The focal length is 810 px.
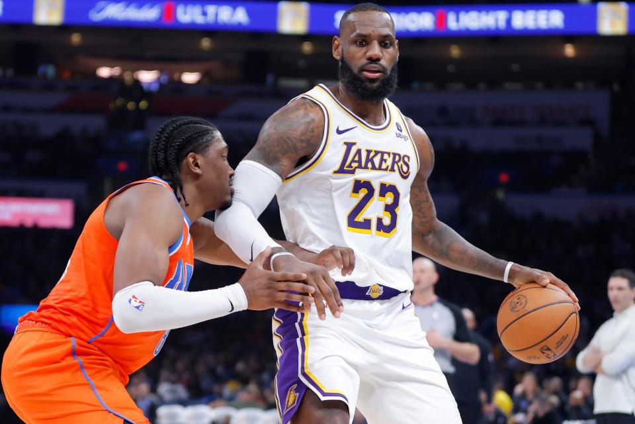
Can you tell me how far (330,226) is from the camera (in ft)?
11.6

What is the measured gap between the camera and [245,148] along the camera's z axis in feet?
67.3

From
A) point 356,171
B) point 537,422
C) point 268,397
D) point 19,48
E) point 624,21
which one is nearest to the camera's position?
point 356,171

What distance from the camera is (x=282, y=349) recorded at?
11.5 feet

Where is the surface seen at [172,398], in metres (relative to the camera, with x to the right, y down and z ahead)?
(-2.25, 2.89, 12.64)

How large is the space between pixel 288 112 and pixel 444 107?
1832 centimetres

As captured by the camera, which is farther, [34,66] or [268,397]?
[34,66]

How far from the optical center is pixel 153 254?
282 centimetres

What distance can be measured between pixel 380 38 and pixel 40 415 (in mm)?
2152

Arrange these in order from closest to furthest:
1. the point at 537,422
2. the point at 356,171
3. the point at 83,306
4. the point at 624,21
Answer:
1. the point at 83,306
2. the point at 356,171
3. the point at 537,422
4. the point at 624,21

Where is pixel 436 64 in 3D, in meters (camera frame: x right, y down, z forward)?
(3.58, -4.42, 24.42)

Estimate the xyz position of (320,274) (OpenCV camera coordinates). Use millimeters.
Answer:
(10, 219, 2855)

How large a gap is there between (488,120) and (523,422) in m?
12.9

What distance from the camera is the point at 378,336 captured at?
136 inches

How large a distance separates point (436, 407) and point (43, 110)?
20.9m

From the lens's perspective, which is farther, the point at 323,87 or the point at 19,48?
the point at 19,48

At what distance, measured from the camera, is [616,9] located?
19.2 meters

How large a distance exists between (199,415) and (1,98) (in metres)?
15.8

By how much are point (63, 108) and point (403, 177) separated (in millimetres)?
20432

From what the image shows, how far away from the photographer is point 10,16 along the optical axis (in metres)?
20.9

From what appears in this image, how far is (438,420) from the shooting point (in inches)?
135

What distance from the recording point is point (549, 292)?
377 centimetres

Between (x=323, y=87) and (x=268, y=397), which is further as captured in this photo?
(x=268, y=397)
